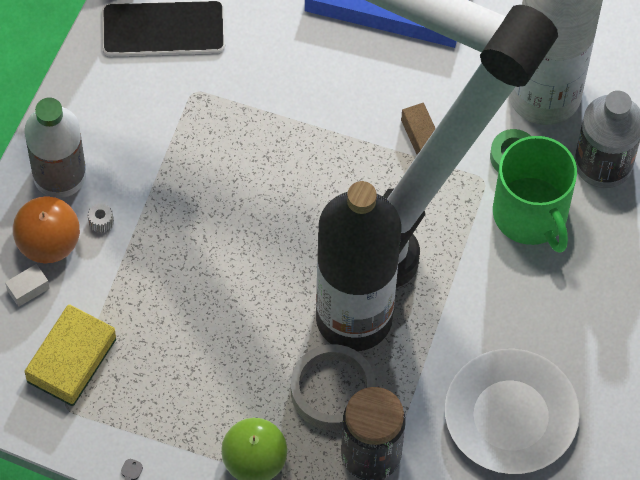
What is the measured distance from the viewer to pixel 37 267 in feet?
9.732

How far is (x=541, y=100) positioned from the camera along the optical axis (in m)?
3.027

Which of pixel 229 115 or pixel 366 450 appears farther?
pixel 229 115

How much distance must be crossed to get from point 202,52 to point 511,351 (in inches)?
20.80

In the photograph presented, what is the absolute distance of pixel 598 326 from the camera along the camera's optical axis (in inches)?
116.87

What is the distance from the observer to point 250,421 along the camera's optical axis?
9.348ft

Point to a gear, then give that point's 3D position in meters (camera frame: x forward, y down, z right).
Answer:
[102, 222], at (2.993, -0.020, -0.250)

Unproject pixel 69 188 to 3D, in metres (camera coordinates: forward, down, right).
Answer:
(3.014, -0.060, -0.290)

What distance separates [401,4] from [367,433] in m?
0.507

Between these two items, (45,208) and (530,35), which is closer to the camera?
(530,35)

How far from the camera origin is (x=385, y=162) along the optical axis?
305.5 centimetres

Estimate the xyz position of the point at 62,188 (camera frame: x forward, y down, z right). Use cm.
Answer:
(300.8, -5.9, -29.7)

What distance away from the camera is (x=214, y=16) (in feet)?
10.261

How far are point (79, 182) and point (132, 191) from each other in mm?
63

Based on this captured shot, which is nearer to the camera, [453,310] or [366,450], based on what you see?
[366,450]

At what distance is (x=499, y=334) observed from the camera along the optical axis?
116.64 inches

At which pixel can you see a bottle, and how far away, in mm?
(608, 140), 2949 mm

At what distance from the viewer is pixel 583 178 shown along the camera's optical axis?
304.6 centimetres

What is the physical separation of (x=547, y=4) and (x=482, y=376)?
0.423 metres
